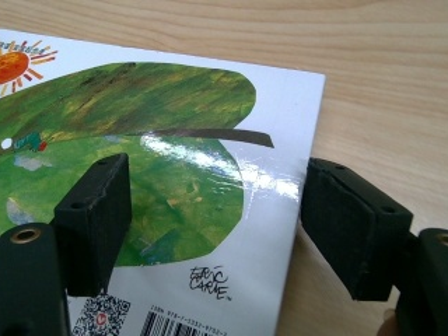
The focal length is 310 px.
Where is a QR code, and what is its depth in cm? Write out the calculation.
Pixel: (104, 312)
Edge pixels: (80, 315), (125, 315)
Apparent size = 125 − 80 = 45 px
Physical size ≈ 1.3 cm
Distance from the camera = focal length × physical size ÷ apparent size = 310 × 1.3 ÷ 45 = 9.0 cm
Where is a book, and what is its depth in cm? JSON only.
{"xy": [48, 102], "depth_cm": 13.0}
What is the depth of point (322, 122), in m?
0.133
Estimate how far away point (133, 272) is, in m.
0.086
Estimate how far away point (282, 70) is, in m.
0.116
